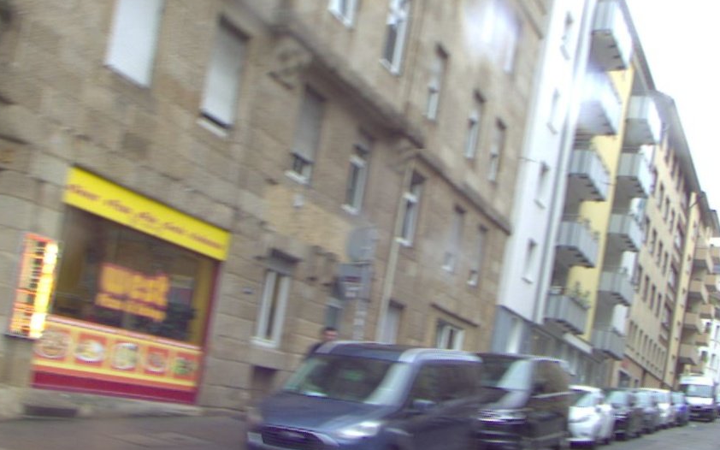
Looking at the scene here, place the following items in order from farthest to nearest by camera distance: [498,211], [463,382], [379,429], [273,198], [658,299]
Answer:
1. [658,299]
2. [498,211]
3. [273,198]
4. [463,382]
5. [379,429]

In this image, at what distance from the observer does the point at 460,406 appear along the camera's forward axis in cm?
1176

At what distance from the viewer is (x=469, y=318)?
85.0ft

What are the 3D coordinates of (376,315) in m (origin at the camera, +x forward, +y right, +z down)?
(20.04, 0.37, 2.07)

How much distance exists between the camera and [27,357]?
10792mm

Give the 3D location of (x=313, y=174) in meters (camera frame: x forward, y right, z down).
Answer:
(17.36, -0.96, -0.95)

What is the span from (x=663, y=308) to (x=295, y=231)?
48724mm

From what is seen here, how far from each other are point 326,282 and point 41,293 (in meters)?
7.71

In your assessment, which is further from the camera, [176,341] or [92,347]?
[176,341]

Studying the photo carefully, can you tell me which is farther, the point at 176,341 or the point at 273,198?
the point at 273,198

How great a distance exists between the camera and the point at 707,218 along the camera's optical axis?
76034 mm

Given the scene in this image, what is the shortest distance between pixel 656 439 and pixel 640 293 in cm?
2560

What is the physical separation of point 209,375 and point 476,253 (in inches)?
542

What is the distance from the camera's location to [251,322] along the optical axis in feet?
50.7

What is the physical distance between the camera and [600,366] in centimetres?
4309

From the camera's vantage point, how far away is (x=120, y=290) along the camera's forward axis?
41.5 feet

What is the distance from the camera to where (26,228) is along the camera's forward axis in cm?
1074

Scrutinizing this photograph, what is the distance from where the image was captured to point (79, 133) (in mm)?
11529

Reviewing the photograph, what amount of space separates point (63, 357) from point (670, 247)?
54.3m

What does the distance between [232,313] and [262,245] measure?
4.52ft

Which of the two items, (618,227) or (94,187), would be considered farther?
(618,227)

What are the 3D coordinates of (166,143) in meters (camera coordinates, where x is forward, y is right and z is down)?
(13.19, -3.01, -1.20)

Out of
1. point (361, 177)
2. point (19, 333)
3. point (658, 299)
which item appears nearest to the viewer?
point (19, 333)
